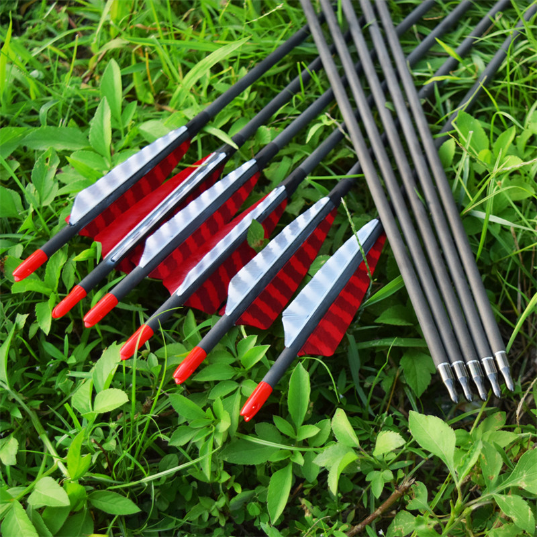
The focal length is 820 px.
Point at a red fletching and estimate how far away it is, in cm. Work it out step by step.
Pixel: (144, 209)
Edges: (103, 252), (222, 165)
Span in pixels = sqrt((222 - 103)^2 + (252 - 165)^2) = 147 px
Actual span: about 9.3 cm
Distance = focal length * actual span / span in pixels = 820 * 9.3 / 147 = 51.9 cm
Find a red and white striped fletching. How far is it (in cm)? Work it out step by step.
Pixel: (331, 290)
Edges: (290, 346), (379, 222)
Span in pixels = sqrt((379 - 290)^2 + (346 - 222)^2) = 153 px
Actual span: about 9.0 cm
Distance = focal length * actual span / span in pixels = 820 * 9.0 / 153 = 48.2 cm
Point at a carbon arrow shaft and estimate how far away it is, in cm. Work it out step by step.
Pixel: (148, 162)
Edges: (13, 272), (322, 17)
Span in pixels = sqrt((322 - 13)^2 + (272 - 17)^2) = 401 px
Actual span: about 25.1 cm
Distance = focal length * actual span / span in pixels = 820 * 25.1 / 401 = 51.3 cm
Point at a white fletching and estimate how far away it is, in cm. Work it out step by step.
Pixel: (323, 284)
Edges: (284, 342), (376, 219)
Span in pixels = sqrt((376 - 284)^2 + (342 - 219)^2) = 154 px
Actual span: about 9.0 cm
Distance = focal length * actual span / span in pixels = 820 * 9.0 / 154 = 47.9 cm
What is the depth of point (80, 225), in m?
0.49
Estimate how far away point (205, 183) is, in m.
0.53
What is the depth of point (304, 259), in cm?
50.3
